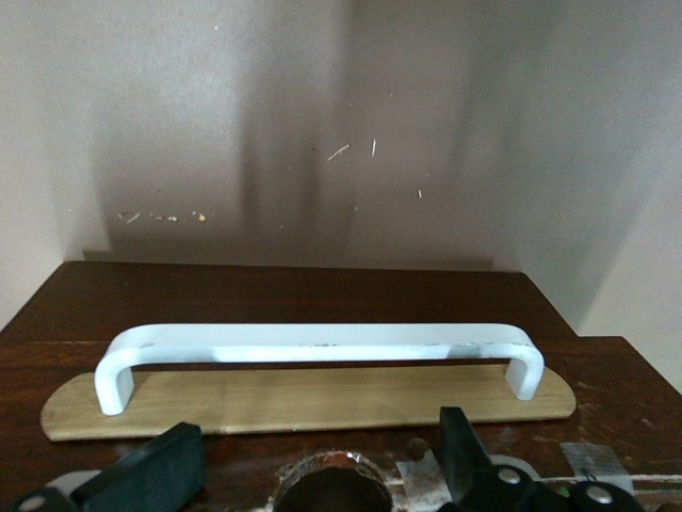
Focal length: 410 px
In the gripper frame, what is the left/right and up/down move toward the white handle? Needs 0.058 m left and 0.033 m up to point at the white handle.
